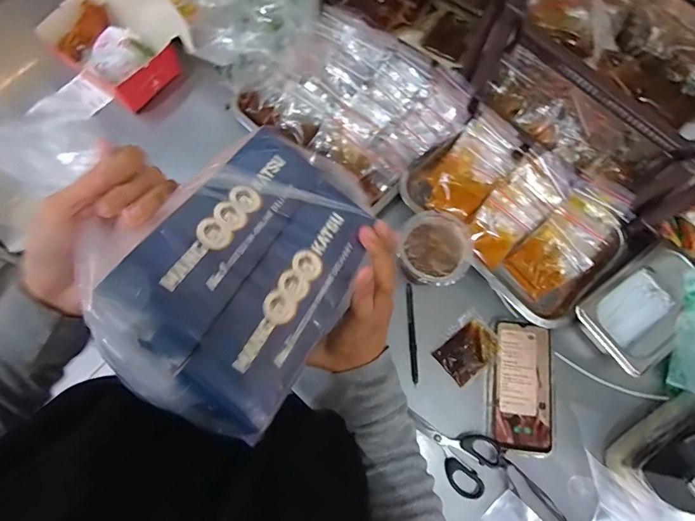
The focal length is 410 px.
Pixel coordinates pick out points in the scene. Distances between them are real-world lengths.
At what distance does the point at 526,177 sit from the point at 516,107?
0.117m

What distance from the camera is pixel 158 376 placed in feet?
0.775

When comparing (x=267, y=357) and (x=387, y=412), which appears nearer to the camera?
(x=267, y=357)

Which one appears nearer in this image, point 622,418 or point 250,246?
point 250,246

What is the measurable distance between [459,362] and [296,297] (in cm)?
34.3

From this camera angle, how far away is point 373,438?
0.372m

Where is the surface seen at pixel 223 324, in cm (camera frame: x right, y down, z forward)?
(-7.3, 3.8, 24.1)

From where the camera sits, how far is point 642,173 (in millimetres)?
586

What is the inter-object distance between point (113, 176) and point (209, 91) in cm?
48.0

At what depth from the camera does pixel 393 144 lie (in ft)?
2.019

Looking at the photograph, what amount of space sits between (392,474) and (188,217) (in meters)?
0.281

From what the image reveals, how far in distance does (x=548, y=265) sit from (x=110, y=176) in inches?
20.77

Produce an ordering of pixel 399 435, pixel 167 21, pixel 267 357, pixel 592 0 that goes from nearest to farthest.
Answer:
pixel 267 357 → pixel 399 435 → pixel 592 0 → pixel 167 21

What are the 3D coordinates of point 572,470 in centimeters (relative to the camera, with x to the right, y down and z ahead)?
(27.8, 26.0, 50.8)

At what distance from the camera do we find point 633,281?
577 millimetres

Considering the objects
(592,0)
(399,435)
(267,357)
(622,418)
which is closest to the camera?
(267,357)

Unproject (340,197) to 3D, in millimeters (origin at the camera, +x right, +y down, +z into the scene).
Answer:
(-5, -50, 323)

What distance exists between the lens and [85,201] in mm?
263

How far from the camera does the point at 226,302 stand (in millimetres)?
245

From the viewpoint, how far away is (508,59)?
0.626 meters

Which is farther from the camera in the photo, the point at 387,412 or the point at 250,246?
the point at 387,412

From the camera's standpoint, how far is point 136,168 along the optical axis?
0.882ft

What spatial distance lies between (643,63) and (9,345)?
2.222 ft
